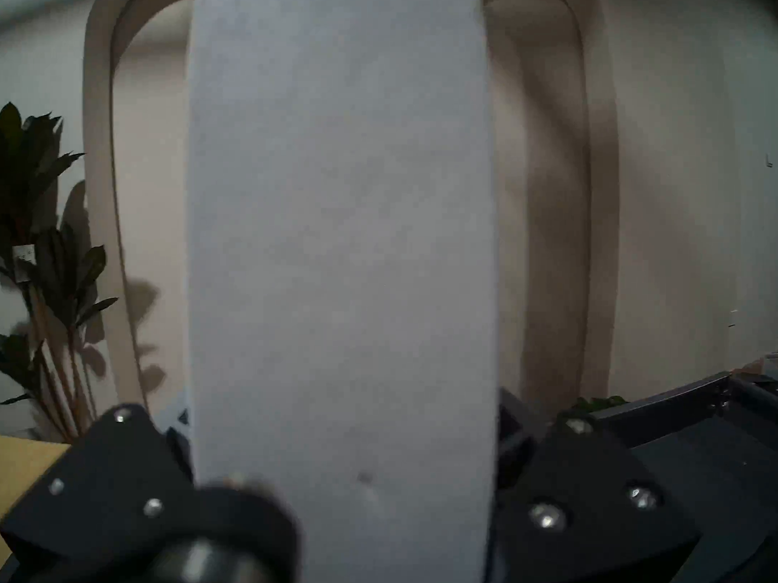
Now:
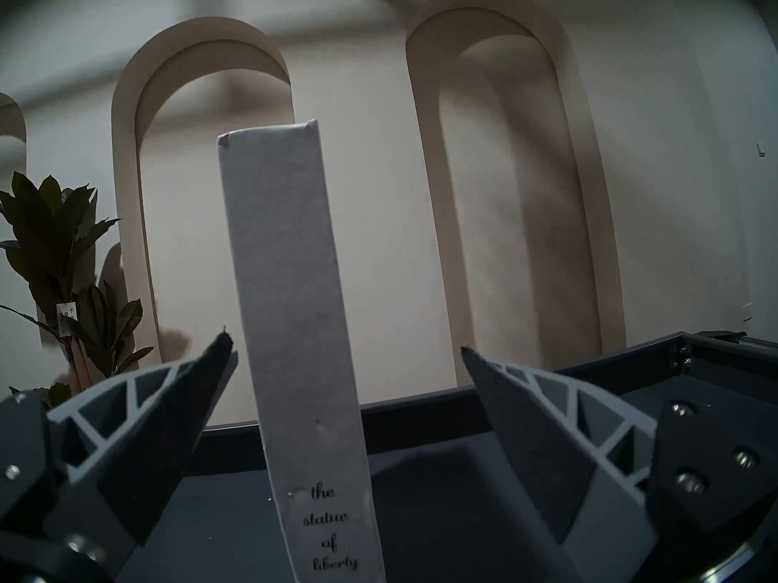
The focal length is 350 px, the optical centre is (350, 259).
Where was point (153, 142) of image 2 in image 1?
[128, 69]
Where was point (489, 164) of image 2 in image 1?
[500, 131]
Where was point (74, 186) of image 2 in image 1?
[37, 114]
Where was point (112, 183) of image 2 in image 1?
[80, 113]
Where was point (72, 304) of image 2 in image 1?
[30, 247]
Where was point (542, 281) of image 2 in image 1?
[537, 262]
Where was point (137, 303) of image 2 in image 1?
[101, 249]
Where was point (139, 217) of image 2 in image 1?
[108, 153]
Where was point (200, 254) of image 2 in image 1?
[174, 199]
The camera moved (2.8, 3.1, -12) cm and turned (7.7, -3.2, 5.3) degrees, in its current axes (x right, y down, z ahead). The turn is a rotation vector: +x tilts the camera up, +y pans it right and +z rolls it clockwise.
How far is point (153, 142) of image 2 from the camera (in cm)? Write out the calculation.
Match in image 1: (128, 69)
Lens distortion: too large to triangulate
Depth ≈ 157.4 cm
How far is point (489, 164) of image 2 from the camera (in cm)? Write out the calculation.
Match in image 1: (500, 131)
Lens distortion: small
Without the rotation = (500, 131) rotated by (-7.7, 3.2, -5.3) degrees = (507, 166)
Disparity in x = 507 − 489 = 18 px
Pixels from centre = 507 − 350 = 157 px
Depth = (focal length × move right − pixels from centre × move ahead) / disparity = (350 × 2.8 − 157 × (-12)) / 18 = (980 − (-1884)) / 18 = 2864 / 18 = 159.1 cm
